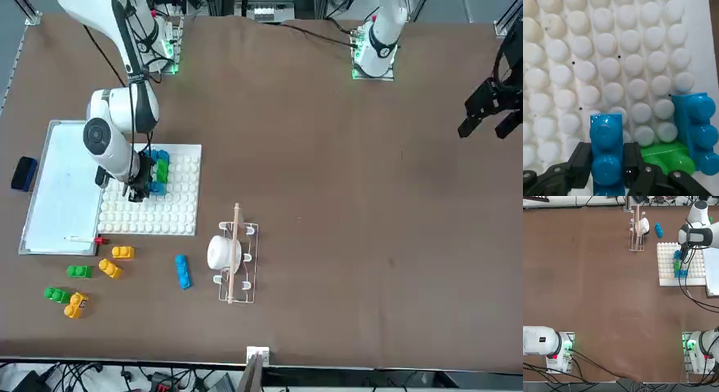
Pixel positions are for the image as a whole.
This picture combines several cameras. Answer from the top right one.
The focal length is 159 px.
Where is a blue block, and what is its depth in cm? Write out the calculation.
Pixel: (605, 153)
Endpoints: (592, 155), (622, 154)
Apparent size = √((622 − 592)² + (155 − 154)²) = 30 px
Physical size ≈ 2.4 cm
Distance from the camera = focal length × physical size ÷ apparent size = 159 × 2.4 ÷ 30 = 12.7 cm
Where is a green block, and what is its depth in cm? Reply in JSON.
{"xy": [666, 155], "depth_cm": 18.7}
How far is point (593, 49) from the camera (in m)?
0.203
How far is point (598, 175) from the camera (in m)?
0.119
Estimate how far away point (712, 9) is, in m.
0.236
